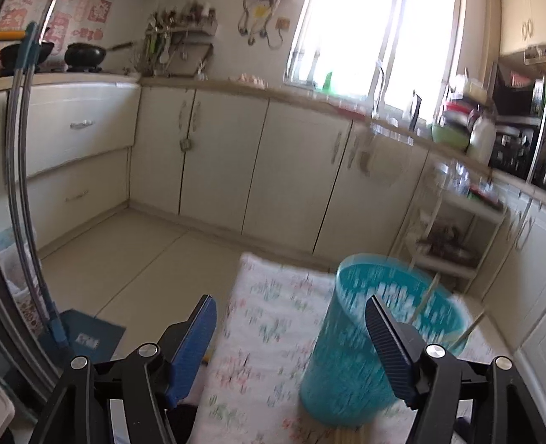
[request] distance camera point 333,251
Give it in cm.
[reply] 122.6
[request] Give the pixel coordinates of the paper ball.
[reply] Not visible.
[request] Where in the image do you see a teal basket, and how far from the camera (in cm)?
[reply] 349,362, 16.7 centimetres
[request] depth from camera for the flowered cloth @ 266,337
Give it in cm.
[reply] 31.4
